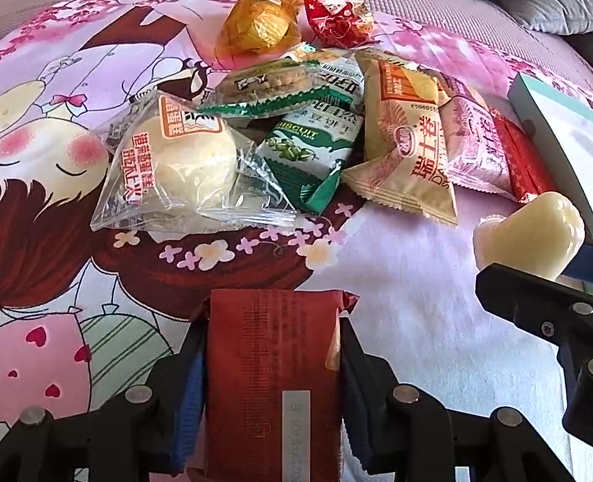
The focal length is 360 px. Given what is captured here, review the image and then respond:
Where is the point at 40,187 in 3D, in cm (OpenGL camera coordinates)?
(-14.1, 3.0, -16.0)

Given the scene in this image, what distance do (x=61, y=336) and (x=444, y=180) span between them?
0.636 feet

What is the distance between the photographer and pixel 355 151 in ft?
0.603

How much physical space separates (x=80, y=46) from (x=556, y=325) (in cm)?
36.1

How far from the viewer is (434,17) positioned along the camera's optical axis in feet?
1.378

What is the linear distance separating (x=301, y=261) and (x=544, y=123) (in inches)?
9.36

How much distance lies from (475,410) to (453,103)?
179mm

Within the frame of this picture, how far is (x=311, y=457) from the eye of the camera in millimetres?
82

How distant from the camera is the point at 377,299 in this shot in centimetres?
15.9

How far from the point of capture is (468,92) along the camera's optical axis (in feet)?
0.694

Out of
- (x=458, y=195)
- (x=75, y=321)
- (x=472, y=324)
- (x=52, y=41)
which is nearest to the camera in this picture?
(x=75, y=321)

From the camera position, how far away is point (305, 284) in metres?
0.158

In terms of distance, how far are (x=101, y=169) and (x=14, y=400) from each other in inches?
5.19

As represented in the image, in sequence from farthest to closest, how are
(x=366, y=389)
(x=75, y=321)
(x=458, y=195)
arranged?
(x=458, y=195)
(x=75, y=321)
(x=366, y=389)

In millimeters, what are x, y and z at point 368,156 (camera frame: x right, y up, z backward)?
(37, 43, -177)

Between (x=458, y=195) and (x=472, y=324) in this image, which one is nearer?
(x=472, y=324)

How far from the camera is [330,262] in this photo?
0.546ft

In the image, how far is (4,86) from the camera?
0.197 metres

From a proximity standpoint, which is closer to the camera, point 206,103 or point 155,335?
point 155,335

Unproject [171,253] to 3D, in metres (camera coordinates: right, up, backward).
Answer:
(-0.057, -0.006, -0.157)

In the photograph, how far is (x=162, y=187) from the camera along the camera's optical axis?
0.410ft

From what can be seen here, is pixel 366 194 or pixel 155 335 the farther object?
pixel 366 194
